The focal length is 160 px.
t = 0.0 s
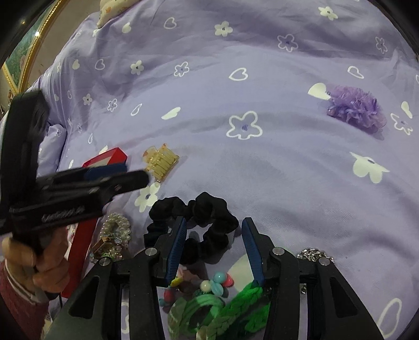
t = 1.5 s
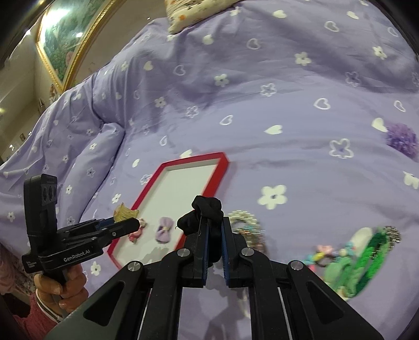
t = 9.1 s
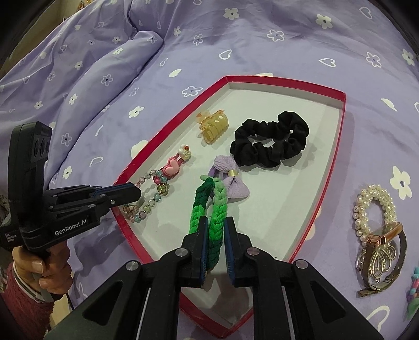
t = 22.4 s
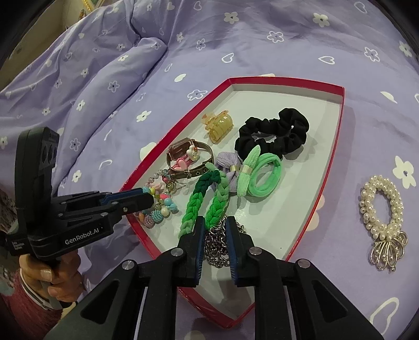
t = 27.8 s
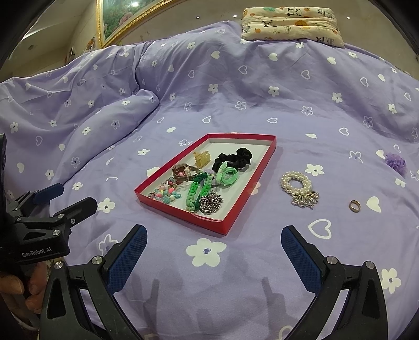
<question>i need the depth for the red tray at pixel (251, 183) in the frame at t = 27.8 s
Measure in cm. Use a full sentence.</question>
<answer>The red tray at pixel (251, 183) in the frame at t = 27.8 s has a depth from the camera of 25.4 cm.</answer>
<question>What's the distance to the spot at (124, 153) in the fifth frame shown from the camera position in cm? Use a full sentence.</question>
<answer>Along the camera's viewing axis, the spot at (124, 153) in the fifth frame shown is 50.5 cm out.</answer>
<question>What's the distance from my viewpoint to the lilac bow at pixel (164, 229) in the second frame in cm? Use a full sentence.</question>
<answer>The camera is separated from the lilac bow at pixel (164, 229) in the second frame by 27.3 cm.</answer>
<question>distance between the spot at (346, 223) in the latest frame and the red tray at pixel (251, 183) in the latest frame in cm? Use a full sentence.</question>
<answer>Measured point to point, the spot at (346, 223) in the latest frame and the red tray at pixel (251, 183) in the latest frame are 16.9 cm apart.</answer>
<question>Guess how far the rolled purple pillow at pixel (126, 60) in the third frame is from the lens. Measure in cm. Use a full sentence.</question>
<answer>The image puts the rolled purple pillow at pixel (126, 60) in the third frame at a depth of 39.9 cm.</answer>
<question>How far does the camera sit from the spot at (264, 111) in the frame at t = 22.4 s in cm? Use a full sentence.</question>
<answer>The image puts the spot at (264, 111) in the frame at t = 22.4 s at a depth of 20.8 cm.</answer>
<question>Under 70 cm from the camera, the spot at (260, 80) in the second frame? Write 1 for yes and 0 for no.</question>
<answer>1</answer>
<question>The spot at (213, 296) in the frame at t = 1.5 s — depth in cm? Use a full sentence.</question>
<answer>The spot at (213, 296) in the frame at t = 1.5 s sits 15.9 cm from the camera.</answer>
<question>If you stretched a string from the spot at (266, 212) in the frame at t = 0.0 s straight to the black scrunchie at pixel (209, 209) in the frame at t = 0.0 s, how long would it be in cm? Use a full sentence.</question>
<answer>The distance of the spot at (266, 212) in the frame at t = 0.0 s from the black scrunchie at pixel (209, 209) in the frame at t = 0.0 s is about 4.5 cm.</answer>
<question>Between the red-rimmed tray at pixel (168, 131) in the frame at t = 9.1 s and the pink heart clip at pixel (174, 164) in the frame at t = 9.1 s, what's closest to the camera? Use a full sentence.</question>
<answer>Depth-wise, of the red-rimmed tray at pixel (168, 131) in the frame at t = 9.1 s and the pink heart clip at pixel (174, 164) in the frame at t = 9.1 s, the nearer is the pink heart clip.</answer>
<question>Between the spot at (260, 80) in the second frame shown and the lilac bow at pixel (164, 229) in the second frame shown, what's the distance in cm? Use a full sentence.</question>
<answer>The spot at (260, 80) in the second frame shown and the lilac bow at pixel (164, 229) in the second frame shown are 43.2 cm apart.</answer>
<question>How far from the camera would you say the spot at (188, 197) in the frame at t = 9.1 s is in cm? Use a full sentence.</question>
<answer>From where the picture was taken, the spot at (188, 197) in the frame at t = 9.1 s is about 16.7 cm away.</answer>
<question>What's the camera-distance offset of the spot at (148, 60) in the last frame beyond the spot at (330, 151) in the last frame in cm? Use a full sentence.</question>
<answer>The spot at (148, 60) in the last frame is more remote from the camera than the spot at (330, 151) in the last frame by 34.9 cm.</answer>
